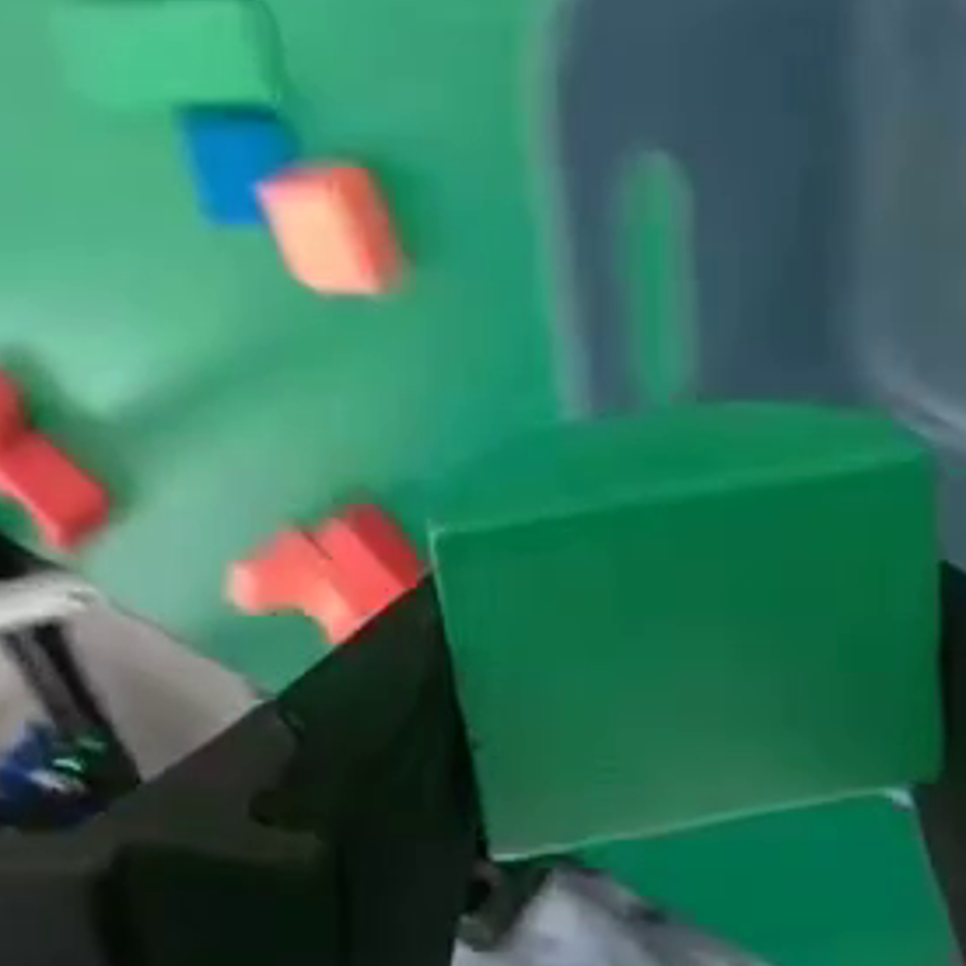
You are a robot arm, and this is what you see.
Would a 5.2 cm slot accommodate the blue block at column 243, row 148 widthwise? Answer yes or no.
yes
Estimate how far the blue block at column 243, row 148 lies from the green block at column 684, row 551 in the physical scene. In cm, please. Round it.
26 cm
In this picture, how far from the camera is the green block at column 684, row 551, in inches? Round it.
3 in
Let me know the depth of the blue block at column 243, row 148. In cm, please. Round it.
31 cm
